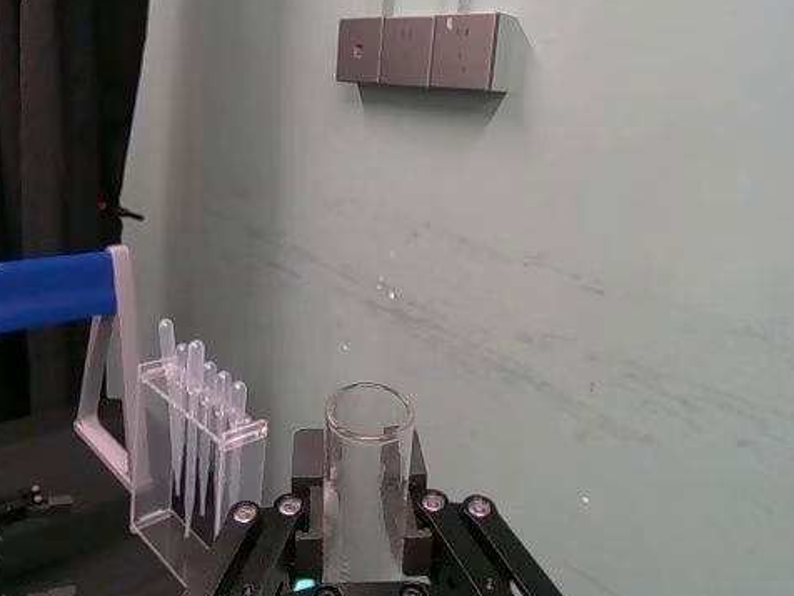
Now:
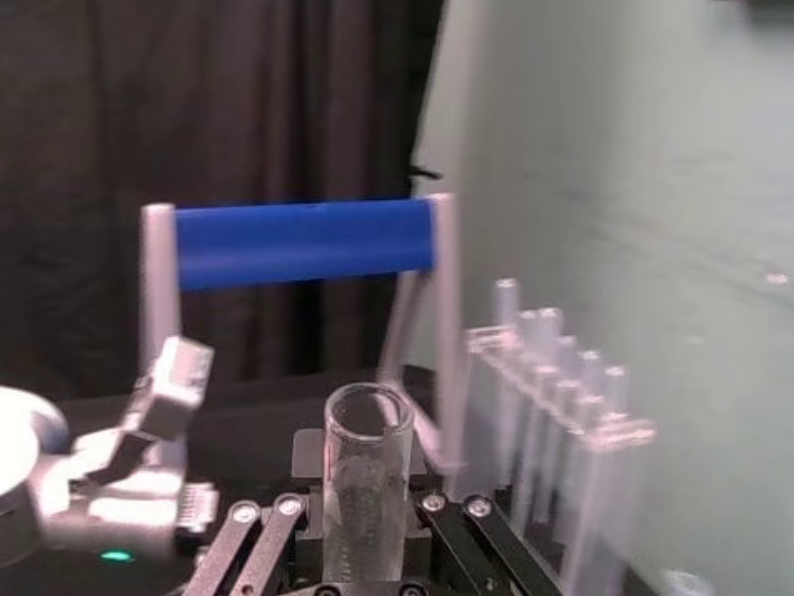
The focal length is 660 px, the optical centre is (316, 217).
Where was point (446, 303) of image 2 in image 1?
[126, 341]
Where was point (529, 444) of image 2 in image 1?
[190, 455]
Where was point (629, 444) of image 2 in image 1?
[249, 441]
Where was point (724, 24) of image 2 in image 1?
[347, 99]
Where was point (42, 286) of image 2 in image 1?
out of view
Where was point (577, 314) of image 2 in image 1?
[265, 334]
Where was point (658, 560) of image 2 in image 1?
hidden
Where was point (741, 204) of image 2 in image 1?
[366, 239]
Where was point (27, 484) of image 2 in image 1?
out of view
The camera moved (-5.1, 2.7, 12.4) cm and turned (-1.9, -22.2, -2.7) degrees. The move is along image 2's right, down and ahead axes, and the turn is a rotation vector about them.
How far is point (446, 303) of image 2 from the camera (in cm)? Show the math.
Same point in image 1: (126, 341)
Lens distortion: small
Without the rotation = (126, 341) rotated by (1.9, 22.2, 2.7) degrees = (382, 312)
Parallax in x = 382 - 446 = -64 px
Pixels from centre = 382 - 316 = 66 px
Depth = (focal length · move right - pixels from centre · move ahead) / parallax = (660 · (-5.1) - 66 · 12.4) / (-64) = (-3366 - 818.4) / (-64) = -4184.4 / (-64) = 65.4 cm
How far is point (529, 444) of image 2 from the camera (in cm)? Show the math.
Same point in image 1: (190, 455)
Lens distortion: small
Without the rotation = (190, 455) rotated by (1.9, 22.2, 2.7) degrees = (438, 430)
Parallax in x = 438 - 529 = -91 px
Pixels from centre = 438 - 316 = 122 px
Depth = (focal length · move right - pixels from centre · move ahead) / parallax = (660 · (-5.1) - 122 · 12.4) / (-91) = (-3366 - 1512.8) / (-91) = -4878.8 / (-91) = 53.6 cm
